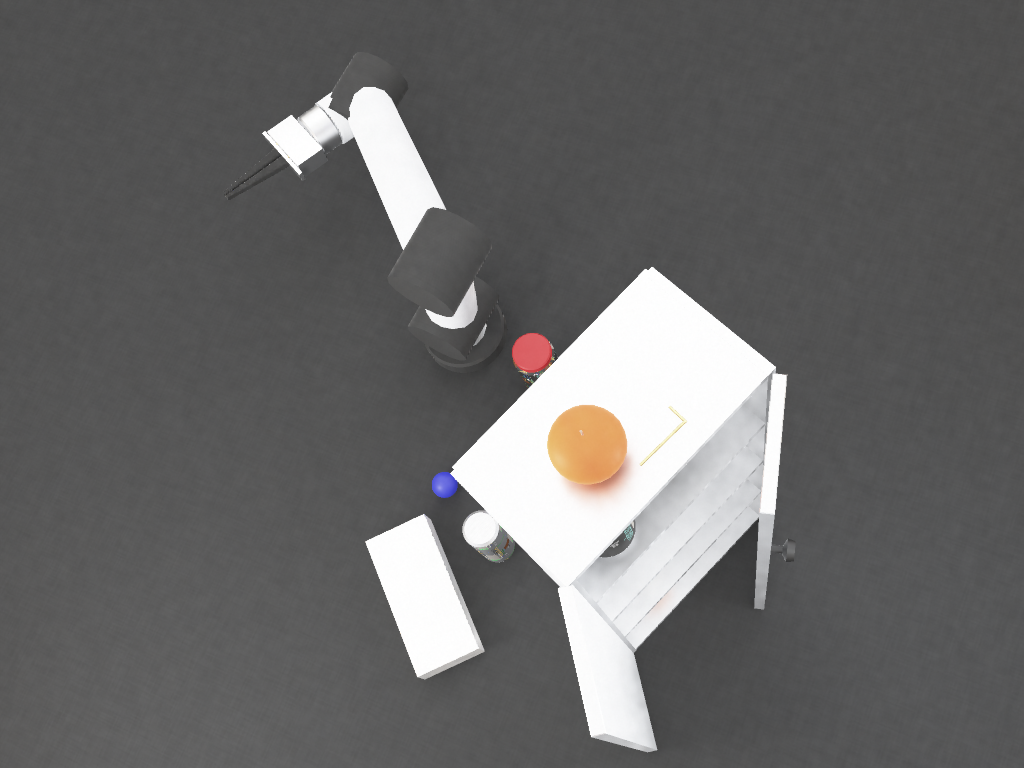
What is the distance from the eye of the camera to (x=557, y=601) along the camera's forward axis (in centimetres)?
175.8

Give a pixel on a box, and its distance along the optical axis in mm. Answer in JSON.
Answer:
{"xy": [424, 597], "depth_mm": 1751}

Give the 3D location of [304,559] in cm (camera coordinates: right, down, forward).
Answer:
(-32.5, 27.5, 185.2)

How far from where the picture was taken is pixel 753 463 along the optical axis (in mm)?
1431

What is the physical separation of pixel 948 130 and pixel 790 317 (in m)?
0.400

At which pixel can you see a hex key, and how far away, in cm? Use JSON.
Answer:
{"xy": [668, 437], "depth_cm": 112.4}

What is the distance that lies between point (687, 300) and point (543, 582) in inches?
28.55

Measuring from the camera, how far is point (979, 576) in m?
1.660

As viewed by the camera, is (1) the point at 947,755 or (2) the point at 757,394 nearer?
(2) the point at 757,394

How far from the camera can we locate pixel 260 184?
2.084m

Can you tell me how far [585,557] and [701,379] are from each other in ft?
0.670

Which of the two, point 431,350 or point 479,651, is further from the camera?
point 431,350

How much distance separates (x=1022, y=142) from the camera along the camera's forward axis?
1.848m

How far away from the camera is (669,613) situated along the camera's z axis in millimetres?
1718

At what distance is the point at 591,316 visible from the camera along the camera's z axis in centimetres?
189.0

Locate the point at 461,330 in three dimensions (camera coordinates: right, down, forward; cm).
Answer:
(-7.6, -8.1, 178.5)

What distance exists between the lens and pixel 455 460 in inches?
73.10

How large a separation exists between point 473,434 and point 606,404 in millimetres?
735

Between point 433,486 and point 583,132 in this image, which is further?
point 583,132
